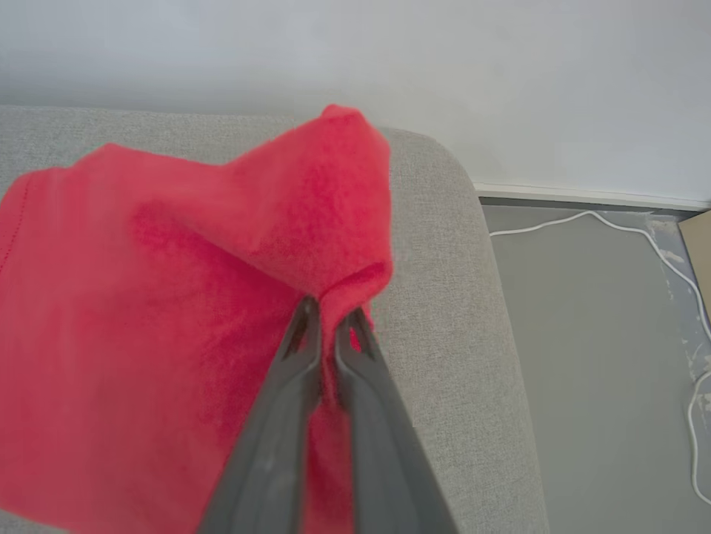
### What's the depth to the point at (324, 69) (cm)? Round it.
37 centimetres

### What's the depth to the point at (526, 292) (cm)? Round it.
67 centimetres

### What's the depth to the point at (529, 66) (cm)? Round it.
38 centimetres

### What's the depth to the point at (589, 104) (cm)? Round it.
44 centimetres

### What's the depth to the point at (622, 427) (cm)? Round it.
63 centimetres

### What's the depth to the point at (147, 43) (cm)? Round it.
32 centimetres

